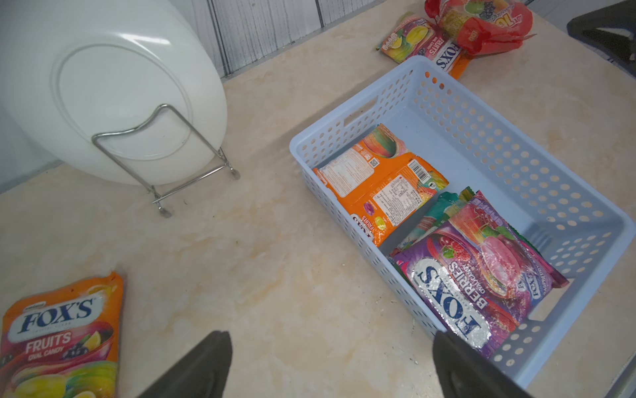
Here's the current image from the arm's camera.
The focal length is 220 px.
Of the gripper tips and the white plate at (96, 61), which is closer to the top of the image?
the white plate at (96, 61)
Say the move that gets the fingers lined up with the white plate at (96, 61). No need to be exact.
left: 22 centimeters, up: 11 centimeters
